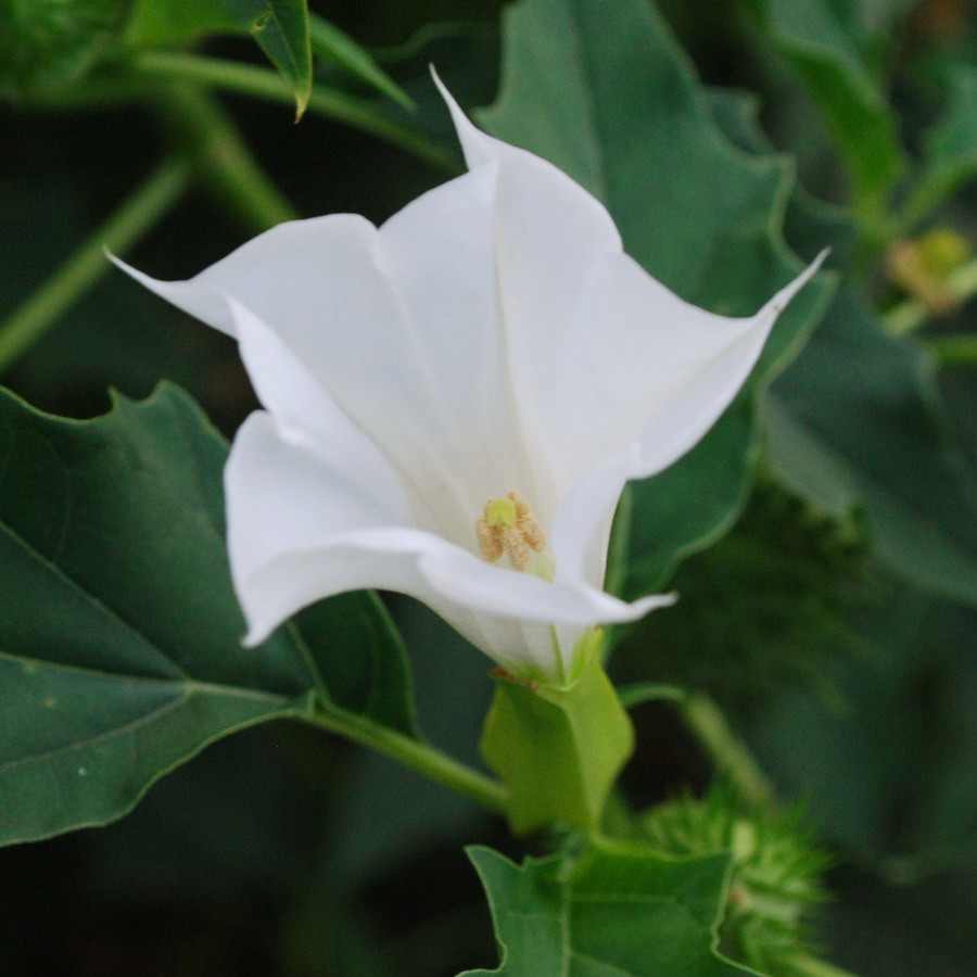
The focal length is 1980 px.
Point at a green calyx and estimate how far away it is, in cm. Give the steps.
Location: (558, 745)
Opposite edges: (541, 827), (588, 636)
Apparent size = √((588 − 541)² + (827 − 636)²) = 197 px
Real size ≈ 1.9 cm
Depth = focal length × real size / apparent size = 1980 × 1.9 / 197 = 19.1 cm
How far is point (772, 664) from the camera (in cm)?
27.2
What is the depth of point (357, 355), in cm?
17.7
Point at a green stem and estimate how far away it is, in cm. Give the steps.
Location: (287, 97)
Opposite edges: (140, 54), (456, 162)
Apparent size = √((456 − 140)² + (162 − 54)²) = 334 px
Real size ≈ 4.0 cm
Depth = focal length × real size / apparent size = 1980 × 4.0 / 334 = 23.7 cm
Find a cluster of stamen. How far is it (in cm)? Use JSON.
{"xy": [509, 531], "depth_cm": 18.5}
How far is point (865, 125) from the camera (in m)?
0.277
